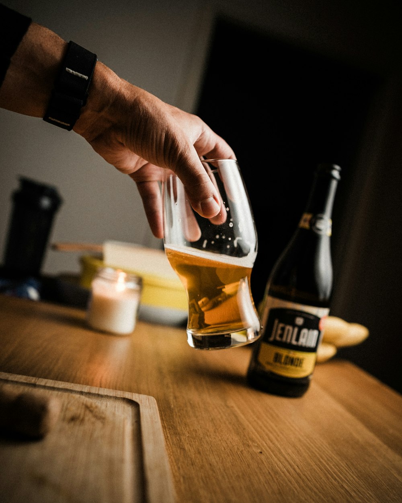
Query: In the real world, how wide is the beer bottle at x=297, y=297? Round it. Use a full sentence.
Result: The real-world width of the beer bottle at x=297, y=297 is close to 7cm.
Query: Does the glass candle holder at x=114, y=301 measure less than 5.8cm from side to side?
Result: No.
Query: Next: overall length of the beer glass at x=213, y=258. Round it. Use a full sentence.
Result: The longest visible dimension of the beer glass at x=213, y=258 is 16cm.
